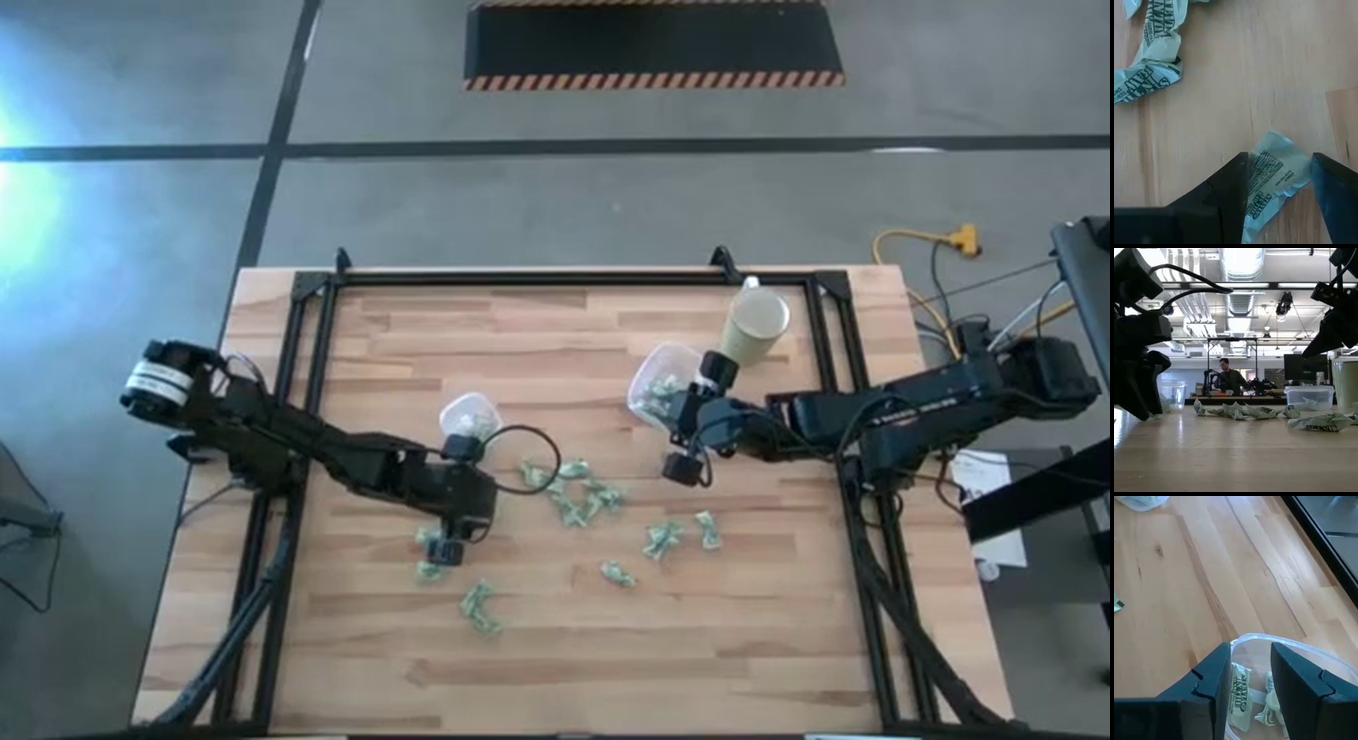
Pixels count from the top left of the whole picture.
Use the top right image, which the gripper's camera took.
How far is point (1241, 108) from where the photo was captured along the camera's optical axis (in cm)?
12.0

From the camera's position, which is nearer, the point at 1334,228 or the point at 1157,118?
the point at 1334,228

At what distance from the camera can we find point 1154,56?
0.122 metres

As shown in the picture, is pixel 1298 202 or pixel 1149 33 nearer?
pixel 1298 202

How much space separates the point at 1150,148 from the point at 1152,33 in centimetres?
6.5

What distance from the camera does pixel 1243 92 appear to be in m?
0.121

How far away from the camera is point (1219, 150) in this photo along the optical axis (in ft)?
0.382

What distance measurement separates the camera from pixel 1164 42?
4.87 inches

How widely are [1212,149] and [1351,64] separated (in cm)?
8.9

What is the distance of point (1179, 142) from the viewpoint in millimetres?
121

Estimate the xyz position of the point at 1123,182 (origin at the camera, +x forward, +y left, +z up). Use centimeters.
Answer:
(12.2, 5.8, -3.2)

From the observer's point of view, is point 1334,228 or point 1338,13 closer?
point 1334,228

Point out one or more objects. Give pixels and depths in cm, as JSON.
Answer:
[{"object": "green-white candy wrapper", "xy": [1273, 178], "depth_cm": 10.7}]

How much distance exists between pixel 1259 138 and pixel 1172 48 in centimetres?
6.7

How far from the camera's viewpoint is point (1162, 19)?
0.426 ft

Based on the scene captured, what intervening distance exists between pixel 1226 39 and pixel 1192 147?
0.215 ft

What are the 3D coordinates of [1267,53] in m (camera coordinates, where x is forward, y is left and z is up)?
(0.124, -0.018, 0.039)

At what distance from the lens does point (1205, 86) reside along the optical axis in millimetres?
126
